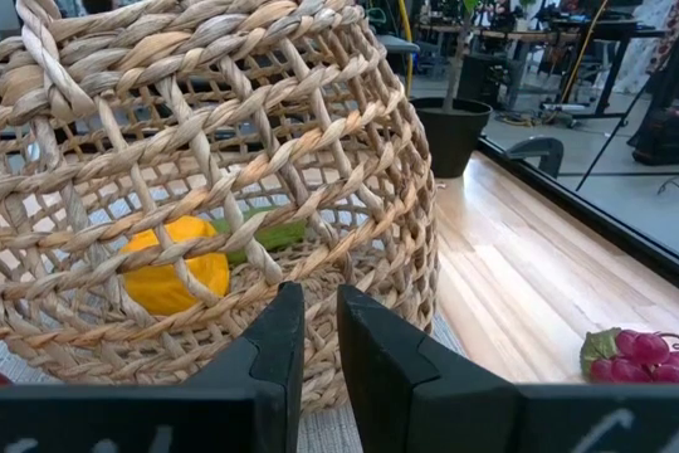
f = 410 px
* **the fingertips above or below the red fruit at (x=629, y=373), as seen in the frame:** above
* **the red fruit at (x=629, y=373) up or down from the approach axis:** down
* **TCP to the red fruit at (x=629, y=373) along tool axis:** 10.6 centimetres
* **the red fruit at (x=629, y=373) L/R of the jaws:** right
